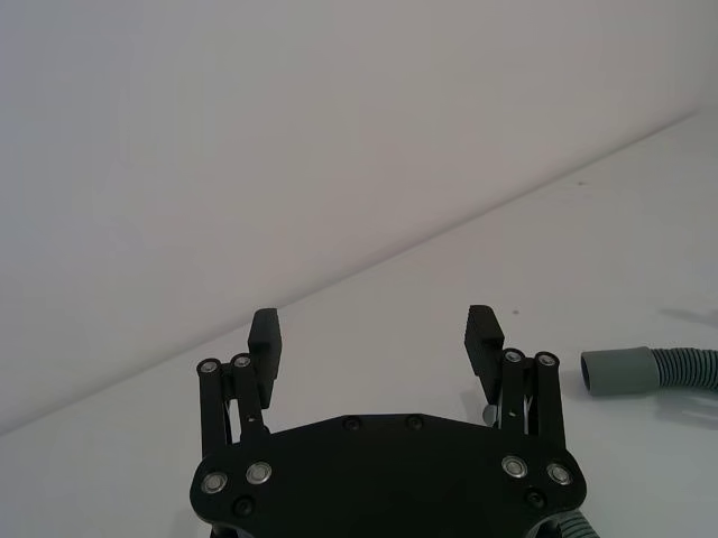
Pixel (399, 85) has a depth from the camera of 39.8 cm.
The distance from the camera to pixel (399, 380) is 28.9 cm.
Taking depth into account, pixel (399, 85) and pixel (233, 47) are 15.6 cm apart.
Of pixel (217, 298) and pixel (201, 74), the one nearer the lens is pixel (201, 74).
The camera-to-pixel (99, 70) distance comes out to 26.7 cm.
